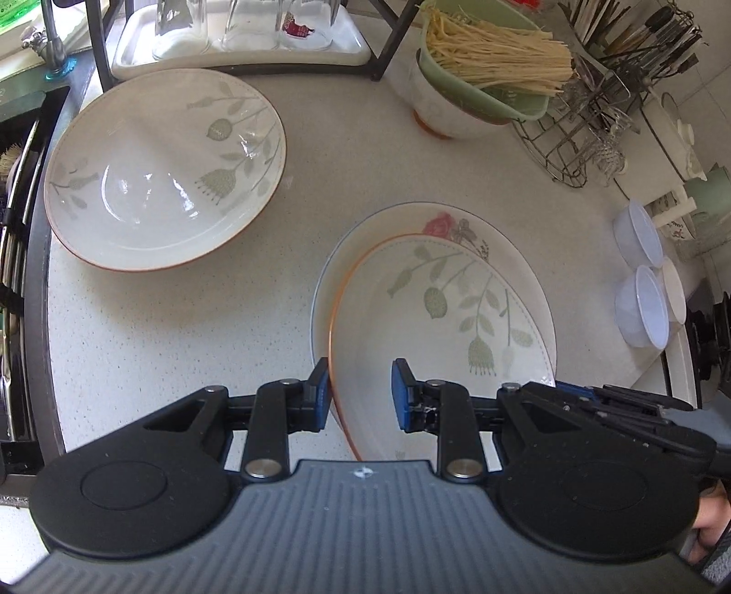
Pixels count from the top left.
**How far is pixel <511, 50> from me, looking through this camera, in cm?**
23.3 centimeters

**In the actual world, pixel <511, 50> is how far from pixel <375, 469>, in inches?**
12.9 inches

